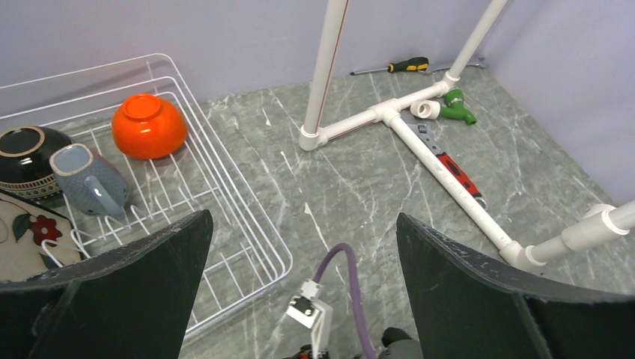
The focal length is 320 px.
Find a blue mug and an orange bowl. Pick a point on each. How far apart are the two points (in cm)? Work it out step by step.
Blue mug: at (93, 185), depth ≈ 38.2 cm
Orange bowl: at (148, 123), depth ≈ 47.1 cm
Difference in the image plane ≈ 9.1 cm
Depth difference = 47.1 - 38.2 = 8.9 cm
Straight-line distance = √(difference in the image plane² + depth difference²) = √(9.1² + 8.9²) = 12.7 cm
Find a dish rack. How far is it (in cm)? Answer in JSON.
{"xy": [186, 182], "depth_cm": 51.4}
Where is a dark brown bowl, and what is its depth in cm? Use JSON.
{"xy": [29, 142], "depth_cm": 41.3}
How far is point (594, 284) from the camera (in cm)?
53.3
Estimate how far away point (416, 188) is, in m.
0.58
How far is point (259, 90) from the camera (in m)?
0.65
